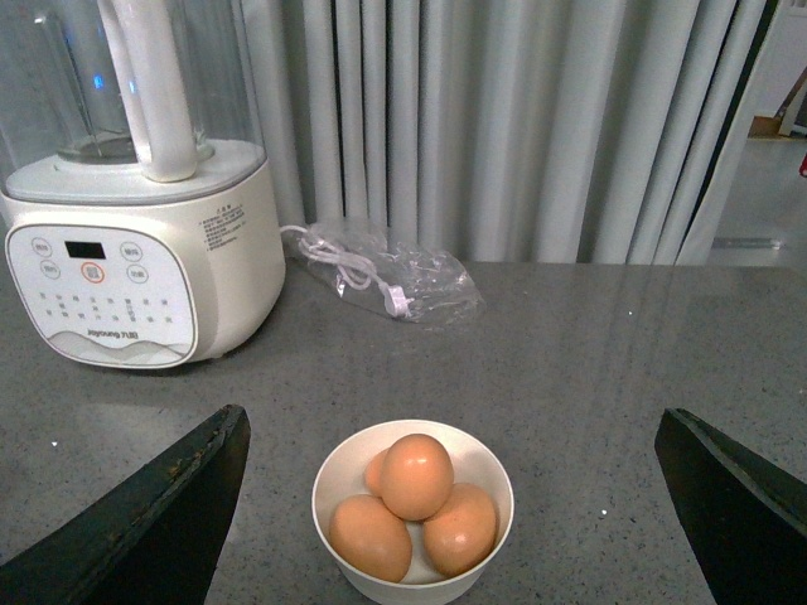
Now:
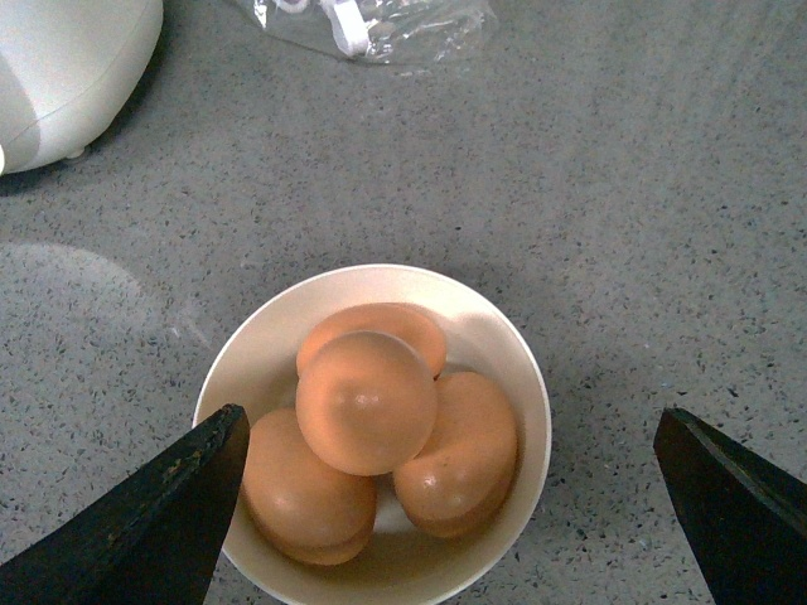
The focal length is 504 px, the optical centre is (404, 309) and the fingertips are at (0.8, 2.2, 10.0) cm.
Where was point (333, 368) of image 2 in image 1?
[401, 452]
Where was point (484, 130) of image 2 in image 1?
[477, 364]
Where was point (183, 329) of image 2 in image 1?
[283, 461]
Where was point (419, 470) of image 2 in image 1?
[439, 523]
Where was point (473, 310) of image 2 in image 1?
[470, 449]
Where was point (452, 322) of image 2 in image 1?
[457, 458]
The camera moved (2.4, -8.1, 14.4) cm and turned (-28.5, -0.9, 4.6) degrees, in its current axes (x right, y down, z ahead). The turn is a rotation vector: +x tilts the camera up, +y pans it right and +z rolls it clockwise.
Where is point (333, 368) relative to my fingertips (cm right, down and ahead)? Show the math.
Match in image 1: (401, 452)
Lens distortion: small
Corrected for the turn = (401, 452) rotated by (28.5, 0.9, -4.6) degrees = (410, 196)
Disparity in y = 196 - 368 = -172 px
Pixels from centre = 196 - 309 = -113 px
Depth = (focal length × move down - pixels from centre × move ahead) / disparity = (504 × (-8.1) - (-113) × 14.4) / (-172) = (-4082.4 - (-1627.2)) / (-172) = -2455.2 / (-172) = 14.3 cm
Right of the camera = (x - centre x) × depth / focal length = (333 - 404) × 14.3 / 504 = -2.0 cm
Down from the camera = (y - centre y) × depth / focal length = (368 - 309) × 14.3 / 504 = 1.7 cm
From the fingertips = (right, down, depth) - fingertips = (-2.0, 1.7, 14.3) - (0.8, 2.2, 10.0) = (-2.8, -0.5, 4.3) cm
Between the fingers? no
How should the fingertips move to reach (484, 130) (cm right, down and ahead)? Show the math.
Match in image 1: (477, 364)
Lens distortion: small
Corrected for the turn = (477, 364) rotated by (28.5, 0.9, -4.6) degrees = (485, 95)
Disparity in y = 95 - 130 = -35 px
Pixels from centre = 95 - 309 = -214 px
Depth = (focal length × move down - pixels from centre × move ahead) / disparity = (504 × (-8.1) - (-214) × 14.4) / (-35) = (-4082.4 - (-3081.6)) / (-35) = -1000.8 / (-35) = 28.6 cm
Right of the camera = (x - centre x) × depth / focal length = (484 - 404) × 28.6 / 504 = 4.5 cm
Down from the camera = (y - centre y) × depth / focal length = (130 - 309) × 28.6 / 504 = -10.2 cm
From the fingertips = (right, down, depth) - fingertips = (4.5, -10.2, 28.6) - (0.8, 2.2, 10.0) = (3.7, -12.4, 18.6) cm
Between the fingers? no
